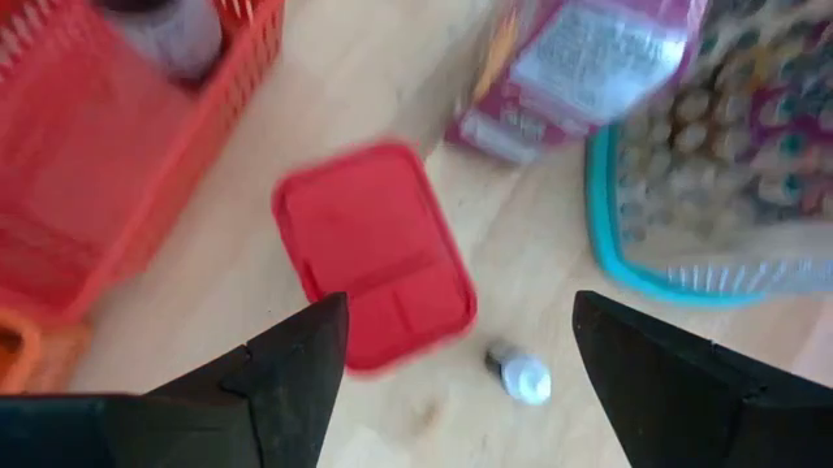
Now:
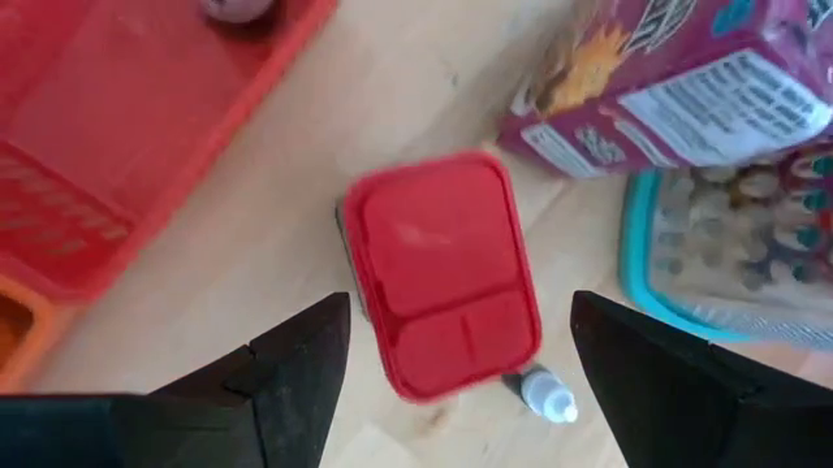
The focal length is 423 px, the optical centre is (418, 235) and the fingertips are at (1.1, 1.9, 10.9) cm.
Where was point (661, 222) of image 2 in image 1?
[620, 193]
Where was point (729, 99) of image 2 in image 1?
[586, 53]
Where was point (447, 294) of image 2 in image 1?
[372, 266]
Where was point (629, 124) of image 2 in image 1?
[530, 95]
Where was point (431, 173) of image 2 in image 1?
[344, 165]
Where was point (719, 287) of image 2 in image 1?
[681, 246]
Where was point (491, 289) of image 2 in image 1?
[416, 259]
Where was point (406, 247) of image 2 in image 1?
[329, 229]
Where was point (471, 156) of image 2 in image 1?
[383, 146]
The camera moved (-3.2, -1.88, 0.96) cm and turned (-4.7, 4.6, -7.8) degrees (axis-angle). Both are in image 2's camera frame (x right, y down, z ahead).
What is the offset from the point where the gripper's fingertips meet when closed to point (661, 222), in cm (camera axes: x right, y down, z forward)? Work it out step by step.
In image 1: (620, 193)
Lens distortion: small
Corrected for the turn = (620, 193) rotated by (4.7, -4.6, 7.8) degrees = (587, 185)
Parallax in x = 587 - 661 = -74 px
Pixels from centre = 587 - 418 = 169 px
Depth = (focal length · move right - pixels from centre · move ahead) / parallax = (423 · (-3.2) - 169 · 0.96) / (-74) = (-1353.6 - 162.24) / (-74) = -1515.84 / (-74) = 20.5 cm
Right of the camera ≈ 12.0 cm
Down from the camera ≈ -0.6 cm
From the fingertips = (right, down, depth) - fingertips = (12.0, -0.6, 20.5) - (1.1, 1.9, 10.9) = (10.9, -2.5, 9.6) cm
Would the fingertips close on that exact spot? no
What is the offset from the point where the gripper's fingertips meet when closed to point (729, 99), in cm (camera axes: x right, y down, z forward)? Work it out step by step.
In image 1: (586, 53)
Lens distortion: small
Corrected for the turn = (586, 53) rotated by (4.7, -4.6, 7.8) degrees = (579, 40)
Parallax in x = 579 - 729 = -150 px
Pixels from centre = 579 - 418 = 161 px
Depth = (focal length · move right - pixels from centre · move ahead) / parallax = (423 · (-3.2) - 161 · 0.96) / (-150) = (-1353.6 - 154.56) / (-150) = -1508.16 / (-150) = 10.1 cm
Right of the camera ≈ 7.6 cm
Down from the camera ≈ -3.3 cm
From the fingertips = (right, down, depth) - fingertips = (7.6, -3.3, 10.1) - (1.1, 1.9, 10.9) = (6.5, -5.2, -0.8) cm
Would the fingertips close on that exact spot? no
